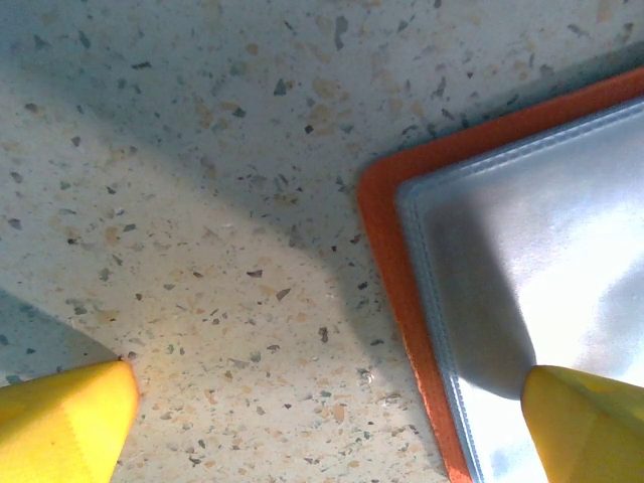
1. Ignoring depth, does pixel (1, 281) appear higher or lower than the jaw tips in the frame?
higher
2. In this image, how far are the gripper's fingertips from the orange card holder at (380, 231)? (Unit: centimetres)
4.0 cm
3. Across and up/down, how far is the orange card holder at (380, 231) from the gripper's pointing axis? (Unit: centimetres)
right by 1.1 cm, then up by 3.8 cm
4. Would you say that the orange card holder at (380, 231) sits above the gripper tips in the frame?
yes
